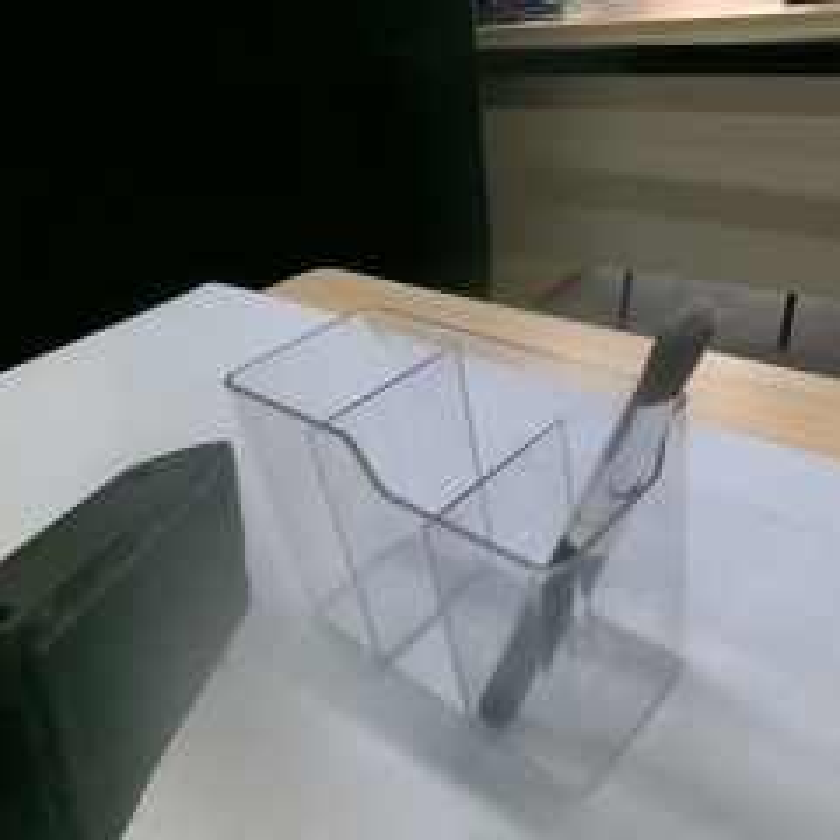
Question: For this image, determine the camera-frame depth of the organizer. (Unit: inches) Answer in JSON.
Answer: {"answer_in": 9.6}

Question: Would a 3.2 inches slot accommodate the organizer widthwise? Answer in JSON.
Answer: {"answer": false}

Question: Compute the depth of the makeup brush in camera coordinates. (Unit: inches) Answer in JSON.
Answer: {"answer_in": 7.1}

